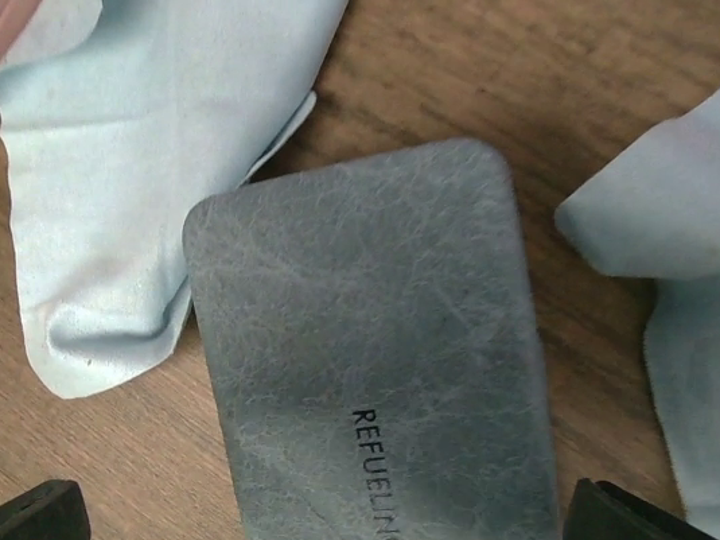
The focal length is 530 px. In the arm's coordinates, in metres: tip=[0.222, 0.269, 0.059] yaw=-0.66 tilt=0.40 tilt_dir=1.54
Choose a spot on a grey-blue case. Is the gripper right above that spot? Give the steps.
Grey-blue case: pixel (388, 418)
Spot straight below the gripper: (340, 484)
Error right in the image: about 0.009 m
Error up in the image: about 0.015 m
Image right, in the arm's axes = (cos(yaw), sin(yaw)) = (cos(-0.66), sin(-0.66)) = (0.790, -0.613)
Image up, in the arm's axes = (-sin(yaw), cos(yaw)) = (0.613, 0.790)
Move = error right * image right + error up * image up = 0.009 * (0.790, -0.613) + 0.015 * (0.613, 0.790) = (0.016, 0.006) m
Target = tip + move = (0.222, 0.269) + (0.016, 0.006) = (0.238, 0.275) m
Length of the move = sqrt(0.016^2 + 0.006^2) = 0.017 m
Lined up (within 0.02 m)? 0.017 < 0.02, so yes
